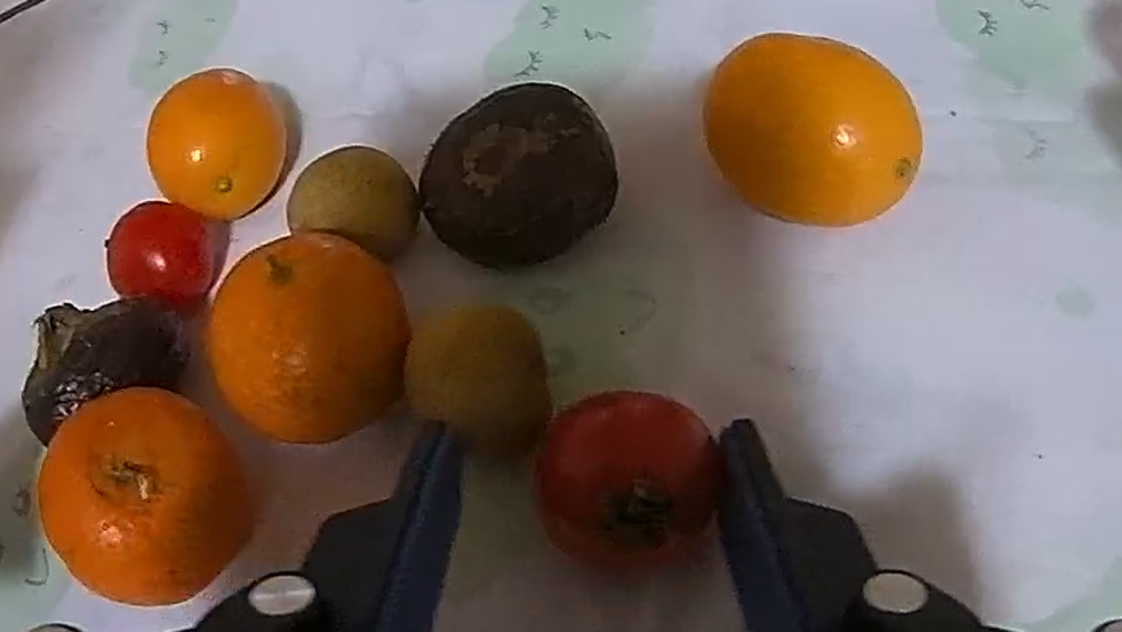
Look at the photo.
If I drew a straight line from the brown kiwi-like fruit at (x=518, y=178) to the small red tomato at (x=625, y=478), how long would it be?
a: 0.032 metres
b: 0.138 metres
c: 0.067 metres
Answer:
c
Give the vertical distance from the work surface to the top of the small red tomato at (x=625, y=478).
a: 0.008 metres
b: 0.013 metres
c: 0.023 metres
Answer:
c
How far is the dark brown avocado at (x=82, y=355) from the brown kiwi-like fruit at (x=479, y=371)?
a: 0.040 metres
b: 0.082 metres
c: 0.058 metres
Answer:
b
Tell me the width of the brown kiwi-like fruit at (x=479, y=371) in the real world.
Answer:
0.023 metres
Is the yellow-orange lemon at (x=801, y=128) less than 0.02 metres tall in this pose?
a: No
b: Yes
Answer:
a
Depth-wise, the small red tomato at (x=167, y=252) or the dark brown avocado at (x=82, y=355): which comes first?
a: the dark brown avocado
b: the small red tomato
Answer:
a
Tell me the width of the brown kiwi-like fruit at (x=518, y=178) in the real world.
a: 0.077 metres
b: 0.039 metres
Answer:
b
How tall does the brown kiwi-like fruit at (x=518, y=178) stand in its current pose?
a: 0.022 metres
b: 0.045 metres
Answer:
a
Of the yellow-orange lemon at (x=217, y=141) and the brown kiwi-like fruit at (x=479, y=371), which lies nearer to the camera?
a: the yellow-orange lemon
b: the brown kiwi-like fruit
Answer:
b
